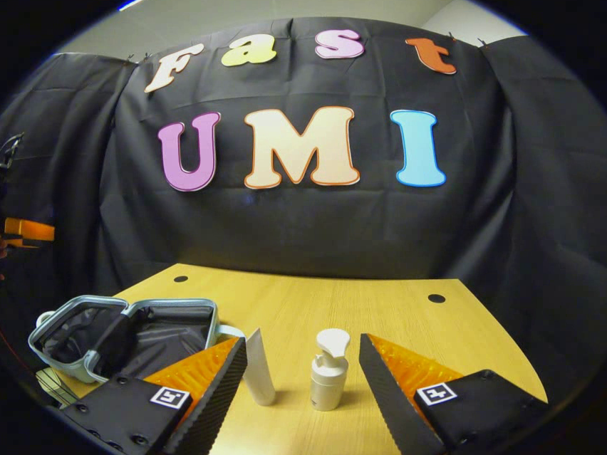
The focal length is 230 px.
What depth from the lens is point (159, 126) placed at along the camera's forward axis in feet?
2.55

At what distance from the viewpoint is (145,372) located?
27.6cm

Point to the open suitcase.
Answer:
[133, 334]

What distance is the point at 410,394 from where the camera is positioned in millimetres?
64

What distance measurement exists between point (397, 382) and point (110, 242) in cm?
136.1

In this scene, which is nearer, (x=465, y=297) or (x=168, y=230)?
(x=465, y=297)

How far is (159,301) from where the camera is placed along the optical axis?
463 millimetres

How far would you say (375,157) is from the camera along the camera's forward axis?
71.3 centimetres

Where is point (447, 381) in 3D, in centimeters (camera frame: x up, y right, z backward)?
(-7.9, 6.8, -6.6)

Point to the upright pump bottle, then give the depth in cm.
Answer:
(329, 370), 21.5 cm

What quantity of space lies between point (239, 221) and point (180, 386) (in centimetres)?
75.3

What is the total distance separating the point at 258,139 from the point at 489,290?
1150mm

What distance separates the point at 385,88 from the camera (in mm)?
684

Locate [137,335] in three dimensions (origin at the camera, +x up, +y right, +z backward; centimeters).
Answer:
(-28.1, -40.0, -37.6)

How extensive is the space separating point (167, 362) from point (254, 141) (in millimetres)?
779

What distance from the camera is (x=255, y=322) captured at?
522 mm

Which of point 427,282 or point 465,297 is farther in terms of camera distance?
point 427,282

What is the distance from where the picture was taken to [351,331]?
1.584 feet
